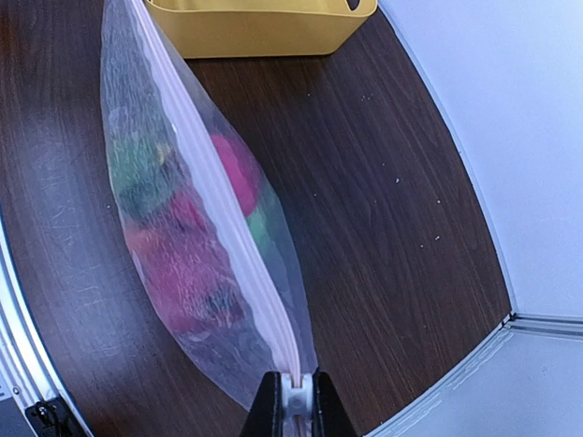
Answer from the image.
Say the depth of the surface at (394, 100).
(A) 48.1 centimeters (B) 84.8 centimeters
A

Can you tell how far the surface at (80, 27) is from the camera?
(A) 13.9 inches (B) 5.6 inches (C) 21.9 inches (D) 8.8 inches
A

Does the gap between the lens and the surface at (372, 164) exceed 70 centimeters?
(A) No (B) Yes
A

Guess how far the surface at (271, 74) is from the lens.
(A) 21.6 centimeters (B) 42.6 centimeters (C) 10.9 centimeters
B

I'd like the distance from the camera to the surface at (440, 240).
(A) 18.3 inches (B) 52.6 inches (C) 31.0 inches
A

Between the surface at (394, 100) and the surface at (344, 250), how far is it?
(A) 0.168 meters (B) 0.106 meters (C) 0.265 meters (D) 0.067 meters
C

